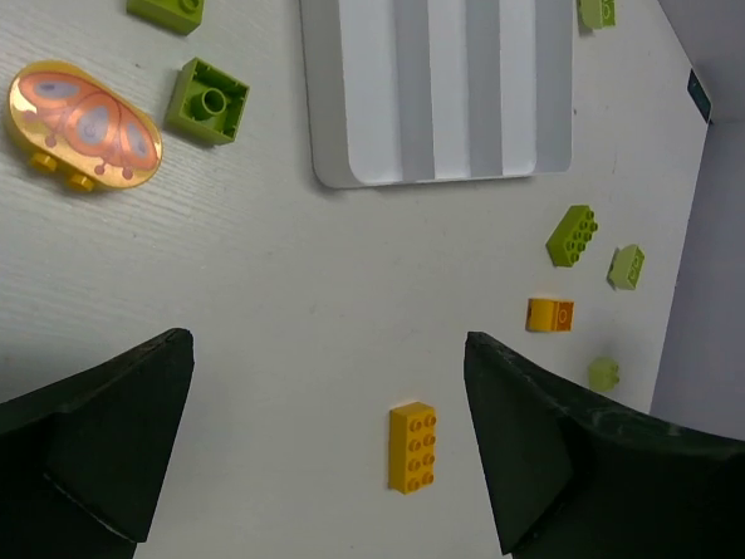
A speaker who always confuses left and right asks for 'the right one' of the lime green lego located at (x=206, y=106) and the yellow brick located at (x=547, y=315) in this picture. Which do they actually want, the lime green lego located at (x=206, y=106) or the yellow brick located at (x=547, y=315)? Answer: The lime green lego.
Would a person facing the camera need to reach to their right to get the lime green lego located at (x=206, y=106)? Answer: Yes.
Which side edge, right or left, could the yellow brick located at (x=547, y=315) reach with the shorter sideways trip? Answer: Right.
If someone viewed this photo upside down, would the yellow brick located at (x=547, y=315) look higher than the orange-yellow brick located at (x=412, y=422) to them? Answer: No.
